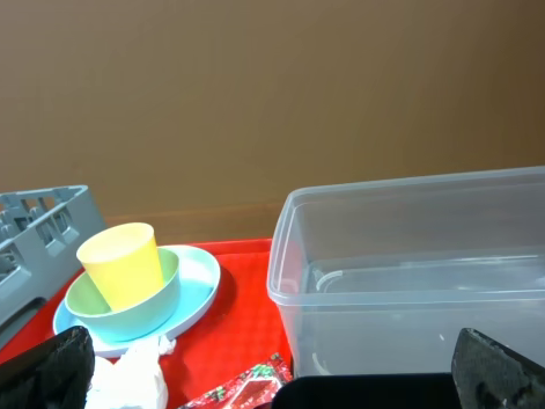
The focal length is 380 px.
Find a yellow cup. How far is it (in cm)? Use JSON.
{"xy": [118, 254], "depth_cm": 34.9}
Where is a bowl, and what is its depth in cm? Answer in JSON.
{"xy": [123, 324], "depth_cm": 34.7}
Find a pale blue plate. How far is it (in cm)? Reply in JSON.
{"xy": [198, 264], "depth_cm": 44.7}
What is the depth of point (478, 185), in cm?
36.5
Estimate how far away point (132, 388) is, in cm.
28.3
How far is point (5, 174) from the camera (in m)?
0.704
